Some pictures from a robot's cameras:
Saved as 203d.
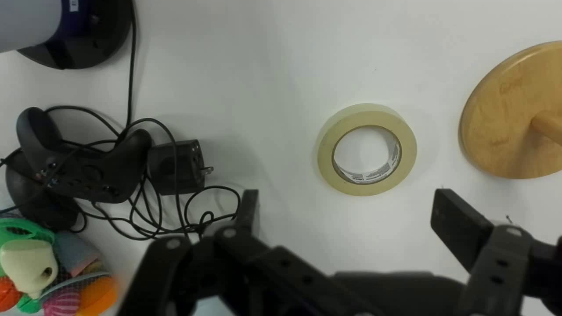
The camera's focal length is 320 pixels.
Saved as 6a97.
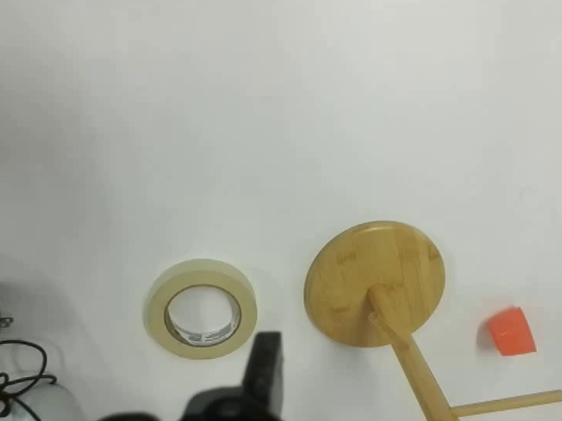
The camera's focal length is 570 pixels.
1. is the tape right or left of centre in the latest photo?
left
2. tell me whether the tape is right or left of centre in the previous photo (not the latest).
right
